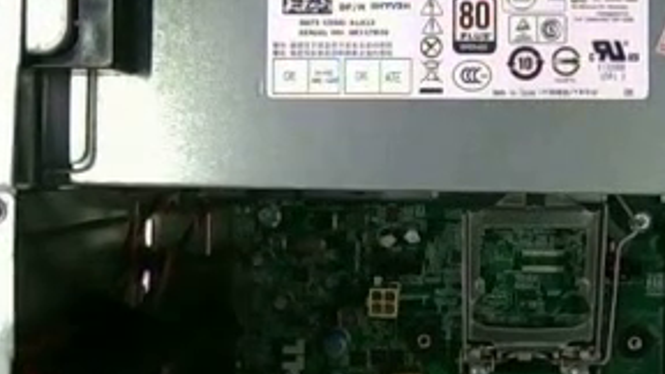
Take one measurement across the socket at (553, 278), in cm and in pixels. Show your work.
True size: about 4.7 cm
Edge pixels: (467, 278), (601, 278)
Size in pixels = 601 - 467 = 134 px
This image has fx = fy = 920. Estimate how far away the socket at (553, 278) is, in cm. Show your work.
Depth = focal length * true size / size in pixels = 920 * 4.7 / 134 = 32.3 cm
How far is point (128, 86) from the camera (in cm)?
18.6
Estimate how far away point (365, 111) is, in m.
0.186
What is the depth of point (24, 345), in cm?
17.8
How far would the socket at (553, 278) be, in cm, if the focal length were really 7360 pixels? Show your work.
Depth = focal length * true size / size in pixels = 7360 * 4.7 / 134 = 258.1 cm
